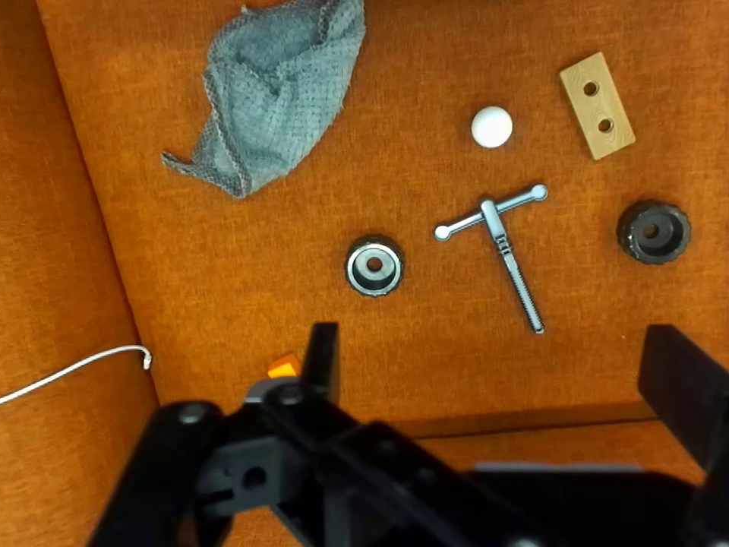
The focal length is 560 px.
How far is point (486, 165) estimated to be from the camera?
53.0cm

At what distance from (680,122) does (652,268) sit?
141 mm

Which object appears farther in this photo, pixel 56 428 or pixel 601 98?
pixel 56 428

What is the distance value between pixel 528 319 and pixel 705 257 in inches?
7.18

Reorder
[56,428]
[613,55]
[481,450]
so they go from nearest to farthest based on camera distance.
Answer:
[613,55], [56,428], [481,450]

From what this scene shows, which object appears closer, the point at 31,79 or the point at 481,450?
the point at 31,79

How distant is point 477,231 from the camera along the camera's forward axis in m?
0.549

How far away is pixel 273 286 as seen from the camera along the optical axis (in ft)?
1.905

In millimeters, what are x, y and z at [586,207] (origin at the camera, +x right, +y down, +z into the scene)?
(216, -65, 533)

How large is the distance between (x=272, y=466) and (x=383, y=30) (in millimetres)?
472

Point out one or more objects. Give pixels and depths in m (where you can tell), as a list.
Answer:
- white cable (56, 375)
- grey cloth (279, 91): 0.507 m

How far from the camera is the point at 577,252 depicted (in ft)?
1.793

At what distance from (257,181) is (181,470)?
45.4cm

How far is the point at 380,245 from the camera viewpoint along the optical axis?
0.539 m

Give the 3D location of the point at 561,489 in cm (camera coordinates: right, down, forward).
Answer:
(3.2, 3.5, 9.0)

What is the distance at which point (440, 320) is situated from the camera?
578 millimetres

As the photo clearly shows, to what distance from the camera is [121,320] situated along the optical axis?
24.46 inches

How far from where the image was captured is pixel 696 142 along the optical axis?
20.09 inches
